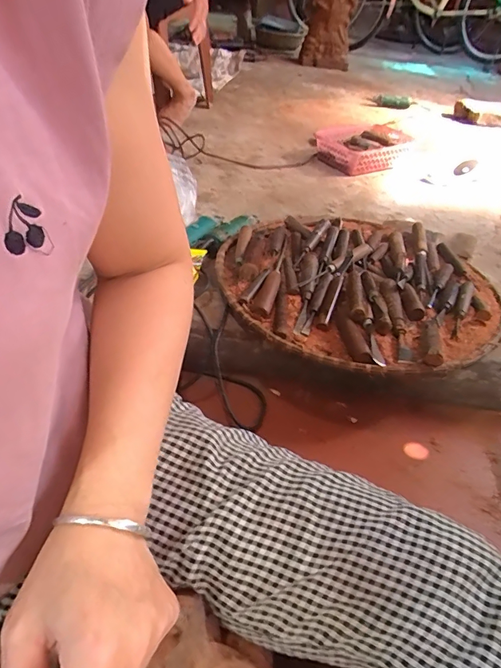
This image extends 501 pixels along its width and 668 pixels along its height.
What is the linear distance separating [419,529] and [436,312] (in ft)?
1.53

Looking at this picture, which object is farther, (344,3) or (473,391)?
(344,3)

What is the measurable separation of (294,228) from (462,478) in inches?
22.33

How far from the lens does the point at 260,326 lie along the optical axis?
65.2 cm

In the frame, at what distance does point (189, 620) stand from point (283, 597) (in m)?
0.07

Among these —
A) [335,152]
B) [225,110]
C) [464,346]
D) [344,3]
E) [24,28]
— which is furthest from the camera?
[344,3]

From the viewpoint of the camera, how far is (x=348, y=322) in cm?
65.0

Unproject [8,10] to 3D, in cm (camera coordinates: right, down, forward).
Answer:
(-8.4, -11.2, 15.2)

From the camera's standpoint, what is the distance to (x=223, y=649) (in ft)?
1.03

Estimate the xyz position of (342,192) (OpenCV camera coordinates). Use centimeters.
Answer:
(29.7, -45.2, 135.0)

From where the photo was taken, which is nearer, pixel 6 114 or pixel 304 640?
pixel 6 114

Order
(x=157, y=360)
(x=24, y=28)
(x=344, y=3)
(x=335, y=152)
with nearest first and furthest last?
(x=24, y=28), (x=157, y=360), (x=335, y=152), (x=344, y=3)

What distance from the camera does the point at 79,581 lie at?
0.717ft

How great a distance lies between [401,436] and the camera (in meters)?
0.65

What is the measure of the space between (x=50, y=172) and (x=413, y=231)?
0.91 meters

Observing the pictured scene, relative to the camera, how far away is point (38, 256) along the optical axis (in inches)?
6.86

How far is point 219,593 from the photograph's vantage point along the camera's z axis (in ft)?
1.04

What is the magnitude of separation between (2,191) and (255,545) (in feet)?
0.94

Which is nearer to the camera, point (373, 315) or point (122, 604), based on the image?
point (122, 604)

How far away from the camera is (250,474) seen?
35.8 cm

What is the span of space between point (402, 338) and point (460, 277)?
286mm

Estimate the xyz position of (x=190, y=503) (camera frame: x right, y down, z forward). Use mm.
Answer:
(-48, 138, 337)

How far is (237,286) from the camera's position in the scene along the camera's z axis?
2.409ft
